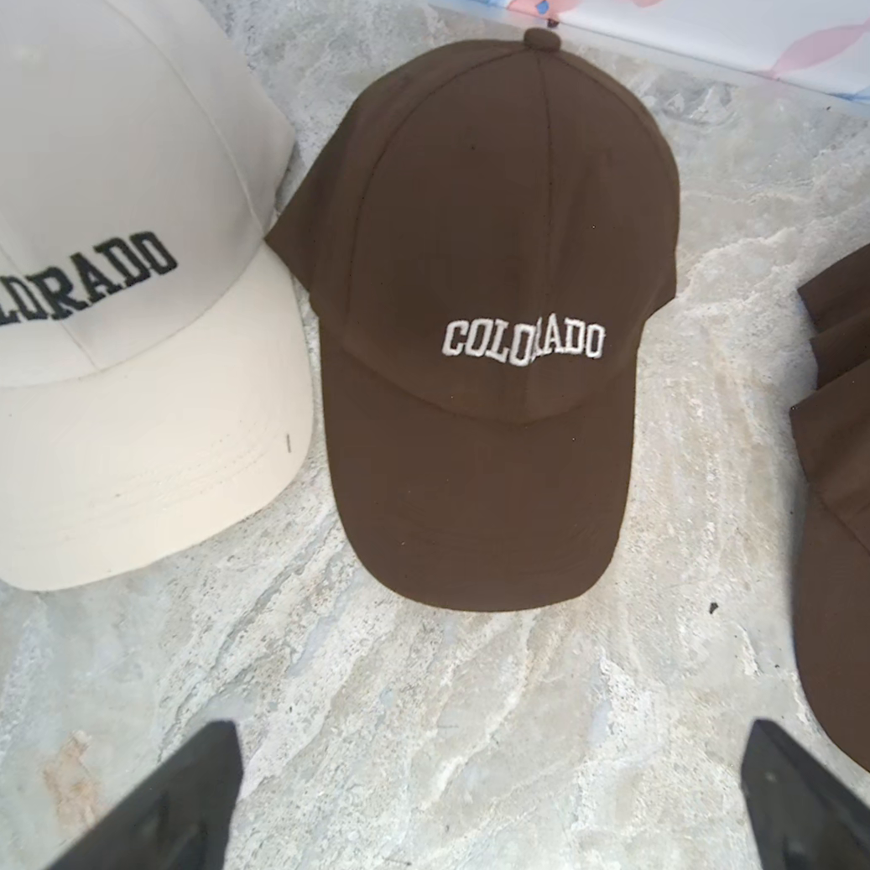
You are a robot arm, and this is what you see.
- left/right shift for the brown cap at (474,233) (mm): left: 7
- end effector to the brown cap at (474,233) axial (mm): 159
- Camera frame vertical offset sign from the gripper's centerline for the brown cap at (474,233): up
